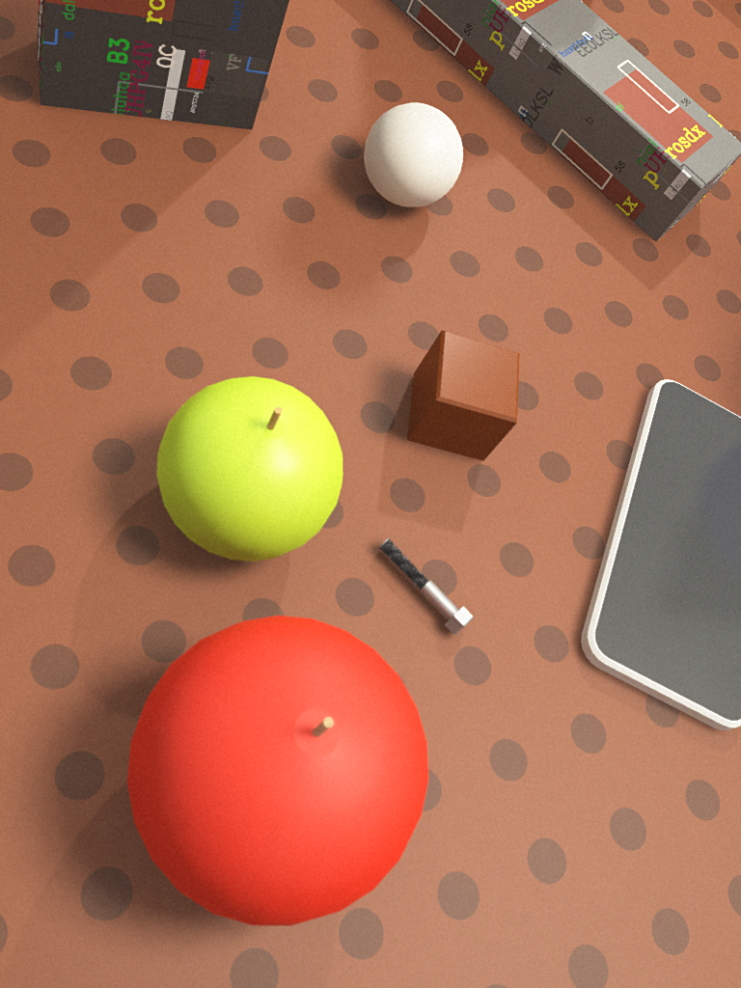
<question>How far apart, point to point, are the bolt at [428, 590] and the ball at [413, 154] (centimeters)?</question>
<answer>18.3 cm</answer>
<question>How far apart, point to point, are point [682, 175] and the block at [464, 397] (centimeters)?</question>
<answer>18.3 cm</answer>
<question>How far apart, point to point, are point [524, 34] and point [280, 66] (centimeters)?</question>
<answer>11.7 cm</answer>
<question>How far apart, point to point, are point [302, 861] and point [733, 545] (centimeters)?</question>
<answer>24.5 cm</answer>
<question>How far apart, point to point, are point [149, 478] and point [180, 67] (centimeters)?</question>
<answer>17.4 cm</answer>
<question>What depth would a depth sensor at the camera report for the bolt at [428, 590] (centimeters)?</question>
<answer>35.4 cm</answer>
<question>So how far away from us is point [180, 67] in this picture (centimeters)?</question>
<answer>39.9 cm</answer>
